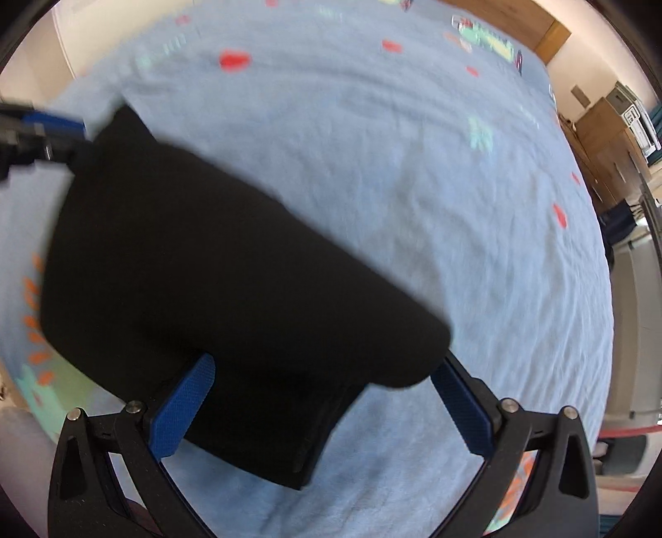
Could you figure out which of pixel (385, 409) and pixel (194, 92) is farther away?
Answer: Pixel (194, 92).
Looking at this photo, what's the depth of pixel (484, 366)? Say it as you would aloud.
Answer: Seventeen centimetres.
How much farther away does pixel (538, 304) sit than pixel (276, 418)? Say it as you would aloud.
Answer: Seven centimetres.
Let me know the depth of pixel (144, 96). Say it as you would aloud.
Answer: Twenty centimetres.
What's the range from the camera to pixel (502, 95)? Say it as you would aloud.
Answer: Thirty-seven centimetres.
